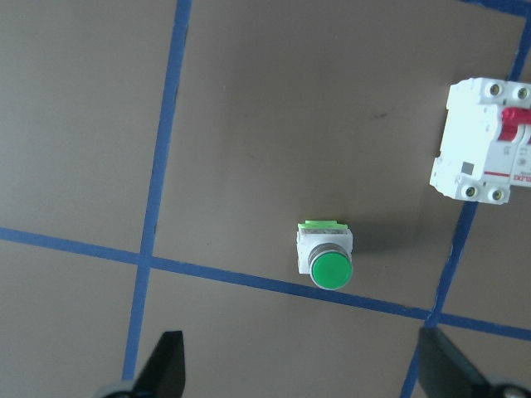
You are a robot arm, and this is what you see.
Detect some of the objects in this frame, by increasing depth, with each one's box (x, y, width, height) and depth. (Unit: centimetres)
white circuit breaker: [430, 78, 101, 126]; 23.1 cm
green push button: [311, 252, 42, 37]; 24.3 cm

